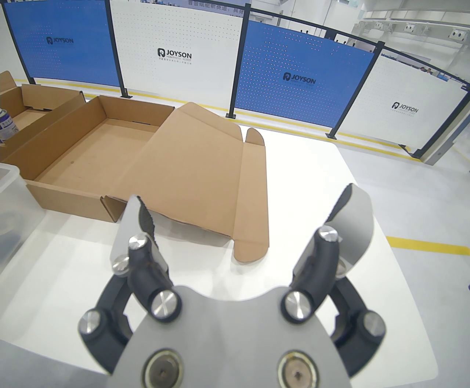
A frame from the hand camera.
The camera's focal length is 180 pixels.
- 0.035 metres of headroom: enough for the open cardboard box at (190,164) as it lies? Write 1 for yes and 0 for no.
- 0
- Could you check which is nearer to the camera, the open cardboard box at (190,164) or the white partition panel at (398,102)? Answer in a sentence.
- The open cardboard box is closest.
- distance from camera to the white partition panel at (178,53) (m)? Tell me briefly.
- Depth: 1.994 metres.
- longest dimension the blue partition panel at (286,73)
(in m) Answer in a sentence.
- It measures roughly 1.393 metres.
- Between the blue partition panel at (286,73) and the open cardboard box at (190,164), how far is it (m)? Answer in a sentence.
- My estimate is 2.234 metres.
